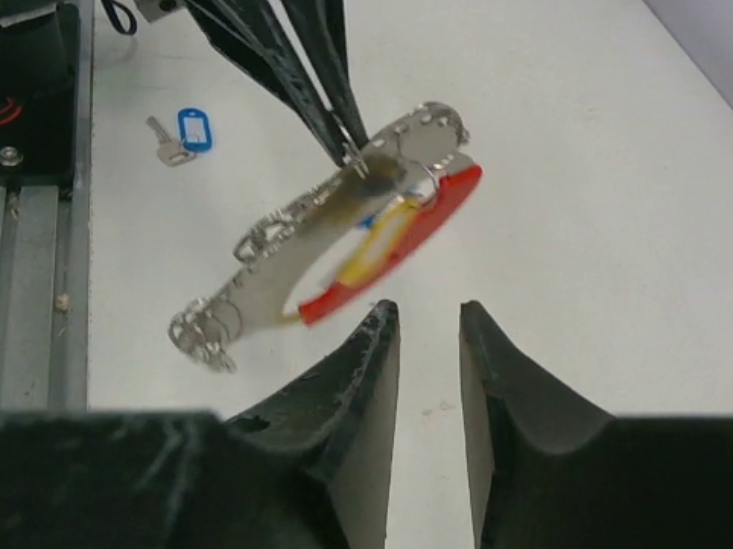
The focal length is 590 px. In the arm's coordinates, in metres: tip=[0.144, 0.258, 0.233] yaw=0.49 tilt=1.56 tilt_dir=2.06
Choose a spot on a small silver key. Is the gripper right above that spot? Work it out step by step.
Small silver key: at (171, 151)
Where the gripper would land: (318, 528)
Error right in the image ≈ -0.142 m
Error up in the image ≈ 0.247 m
Image right, in the arm's axes = (cos(yaw), sin(yaw)) = (cos(0.49), sin(0.49)) = (0.882, 0.471)
Image up, in the arm's axes = (-sin(yaw), cos(yaw)) = (-0.471, 0.882)
Move = error right · image right + error up · image up = -0.142 · (0.882, 0.471) + 0.247 · (-0.471, 0.882) = (-0.242, 0.151) m
New position = tip + move = (0.144, 0.258) + (-0.242, 0.151) = (-0.098, 0.409) m
Distance to move = √((-0.242)² + 0.151²) = 0.285 m
Lined up (within 0.02 m)? 0.285 ≥ 0.02, so no
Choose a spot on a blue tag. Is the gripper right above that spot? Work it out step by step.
Blue tag: at (192, 120)
Where the gripper would land: (318, 528)
Error right in the image ≈ -0.137 m
Error up in the image ≈ 0.284 m
Image right, in the arm's axes = (cos(yaw), sin(yaw)) = (cos(0.49), sin(0.49)) = (0.882, 0.471)
Image up, in the arm's axes = (-sin(yaw), cos(yaw)) = (-0.471, 0.882)
Move = error right · image right + error up · image up = -0.137 · (0.882, 0.471) + 0.284 · (-0.471, 0.882) = (-0.255, 0.186) m
New position = tip + move = (0.144, 0.258) + (-0.255, 0.186) = (-0.111, 0.444) m
Distance to move = √((-0.255)² + 0.186²) = 0.316 m
Lined up (within 0.02 m)? 0.316 ≥ 0.02, so no
